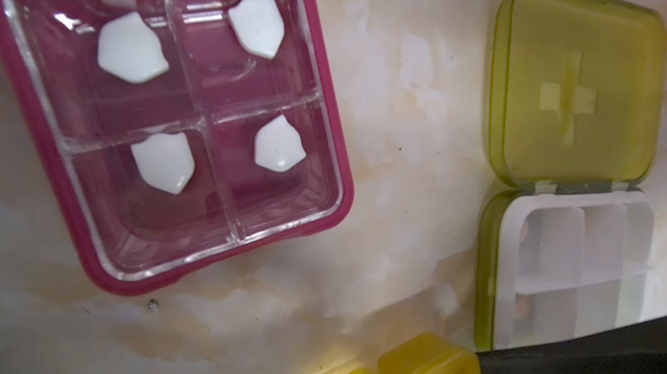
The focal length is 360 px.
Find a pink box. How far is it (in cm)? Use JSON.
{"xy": [148, 236], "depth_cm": 8.9}
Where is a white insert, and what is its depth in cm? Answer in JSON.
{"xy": [575, 242], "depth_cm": 14.9}
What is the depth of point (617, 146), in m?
0.169
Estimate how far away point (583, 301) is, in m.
0.168
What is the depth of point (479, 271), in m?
0.146
